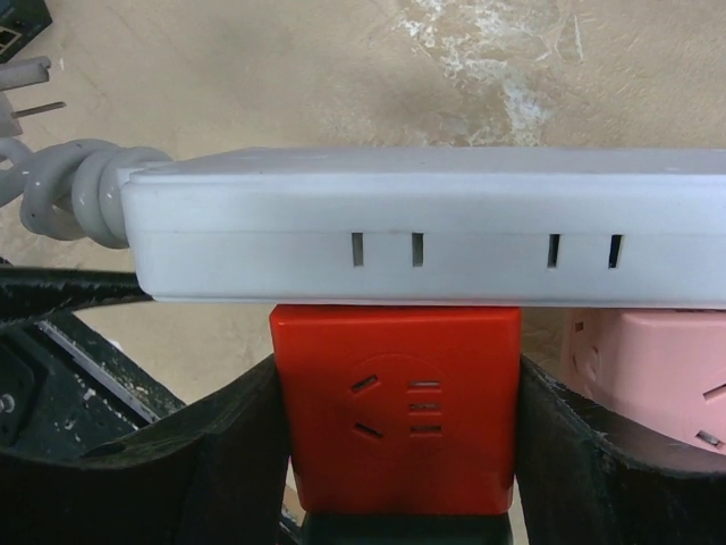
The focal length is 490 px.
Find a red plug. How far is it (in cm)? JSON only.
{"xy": [396, 397], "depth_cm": 11.8}
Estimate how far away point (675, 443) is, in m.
0.078
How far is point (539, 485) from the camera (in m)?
0.109
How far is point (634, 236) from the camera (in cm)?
10.2
